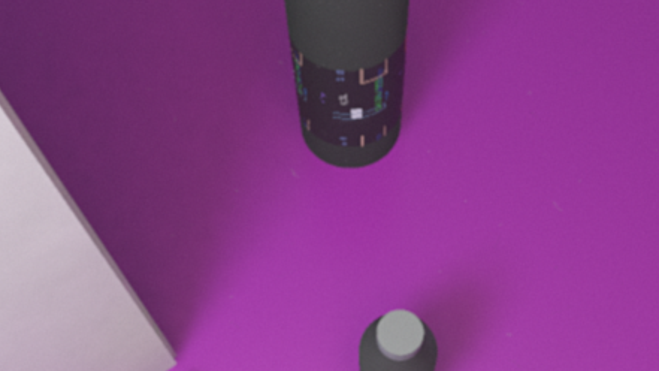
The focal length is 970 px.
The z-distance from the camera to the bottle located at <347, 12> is 63 cm.
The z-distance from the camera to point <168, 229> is 81 cm.
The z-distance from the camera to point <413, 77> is 87 cm.
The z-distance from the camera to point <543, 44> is 88 cm.
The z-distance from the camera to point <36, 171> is 45 cm.
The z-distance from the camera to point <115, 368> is 69 cm.
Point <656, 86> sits 85 cm from the camera.
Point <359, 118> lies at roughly 75 cm from the camera.
